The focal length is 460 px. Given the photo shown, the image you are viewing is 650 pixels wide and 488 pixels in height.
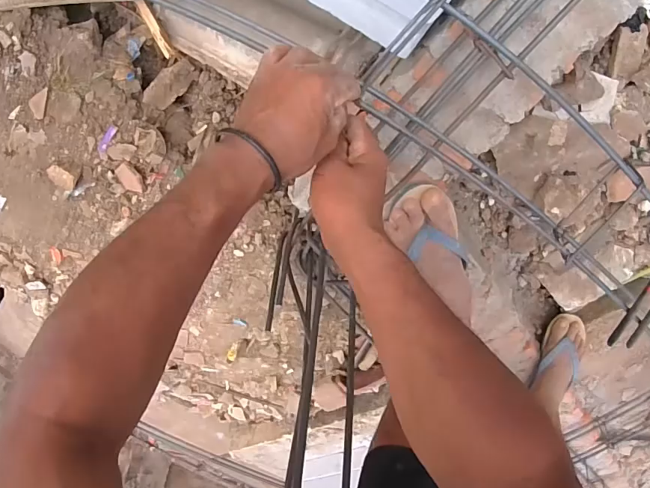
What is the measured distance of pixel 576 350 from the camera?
2.823 ft

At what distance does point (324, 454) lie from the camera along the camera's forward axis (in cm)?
141.1

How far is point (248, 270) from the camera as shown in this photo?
0.976 m

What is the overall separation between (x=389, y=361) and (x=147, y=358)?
18.3 centimetres

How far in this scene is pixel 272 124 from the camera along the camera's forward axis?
335 mm

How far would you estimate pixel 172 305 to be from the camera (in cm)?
29.0

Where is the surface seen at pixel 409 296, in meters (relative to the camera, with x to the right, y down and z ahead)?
(0.065, 0.039, 0.344)

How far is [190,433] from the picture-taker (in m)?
1.830

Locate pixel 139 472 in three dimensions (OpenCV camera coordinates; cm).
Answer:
(-90.8, 112.0, 193.5)

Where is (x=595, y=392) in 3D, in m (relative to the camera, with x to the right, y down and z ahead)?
(0.757, 0.385, 1.062)

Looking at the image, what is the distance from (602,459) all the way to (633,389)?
429mm

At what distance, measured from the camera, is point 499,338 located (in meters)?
0.854

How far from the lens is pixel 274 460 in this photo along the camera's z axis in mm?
1496

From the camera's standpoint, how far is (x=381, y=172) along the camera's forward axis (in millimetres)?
409

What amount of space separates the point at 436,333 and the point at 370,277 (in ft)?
0.235
